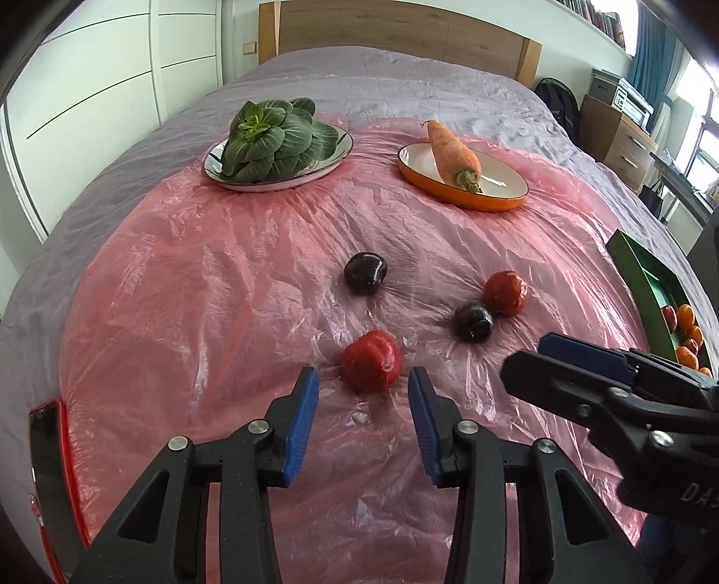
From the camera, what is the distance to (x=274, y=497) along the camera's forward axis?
0.100 m

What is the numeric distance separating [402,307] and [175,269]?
16.1 centimetres

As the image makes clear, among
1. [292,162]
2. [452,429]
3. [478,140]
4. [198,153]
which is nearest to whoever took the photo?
[452,429]

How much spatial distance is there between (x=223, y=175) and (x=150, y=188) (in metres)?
0.110

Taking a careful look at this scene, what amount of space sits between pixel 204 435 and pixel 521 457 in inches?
5.44

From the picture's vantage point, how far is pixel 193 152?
30.3 cm

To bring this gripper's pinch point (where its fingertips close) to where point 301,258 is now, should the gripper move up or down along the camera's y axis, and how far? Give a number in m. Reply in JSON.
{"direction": "up", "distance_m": 0.066}

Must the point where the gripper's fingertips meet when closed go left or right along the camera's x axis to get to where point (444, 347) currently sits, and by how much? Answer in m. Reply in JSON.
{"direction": "right", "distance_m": 0.052}

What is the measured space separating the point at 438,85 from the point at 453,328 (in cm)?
101.6

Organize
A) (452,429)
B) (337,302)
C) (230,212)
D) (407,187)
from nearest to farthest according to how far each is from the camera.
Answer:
(452,429), (337,302), (230,212), (407,187)

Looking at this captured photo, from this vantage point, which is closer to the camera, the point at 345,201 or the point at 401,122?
the point at 345,201

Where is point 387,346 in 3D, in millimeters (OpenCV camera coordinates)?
(14, 22, 142)

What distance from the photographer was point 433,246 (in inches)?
8.20

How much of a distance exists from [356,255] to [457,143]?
0.720 feet

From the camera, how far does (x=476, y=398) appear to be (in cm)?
14.0

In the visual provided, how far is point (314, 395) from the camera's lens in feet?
0.355

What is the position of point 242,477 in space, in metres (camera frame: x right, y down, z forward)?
(-0.030, 0.045, 0.056)

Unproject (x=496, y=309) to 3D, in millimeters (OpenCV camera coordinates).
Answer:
(94, 4, 174)

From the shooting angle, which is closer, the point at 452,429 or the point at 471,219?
the point at 452,429

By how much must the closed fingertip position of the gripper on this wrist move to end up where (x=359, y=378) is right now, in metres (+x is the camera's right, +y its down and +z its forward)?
(0.000, 0.004, 0.007)

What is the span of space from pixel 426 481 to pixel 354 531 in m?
0.043

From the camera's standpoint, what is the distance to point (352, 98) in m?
0.506

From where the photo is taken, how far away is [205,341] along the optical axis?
0.140 meters

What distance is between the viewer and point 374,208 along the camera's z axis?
0.763 ft

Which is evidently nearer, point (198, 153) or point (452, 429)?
point (452, 429)

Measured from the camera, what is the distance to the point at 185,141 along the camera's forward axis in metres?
0.334

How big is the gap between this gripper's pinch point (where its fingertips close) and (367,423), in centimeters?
2.6
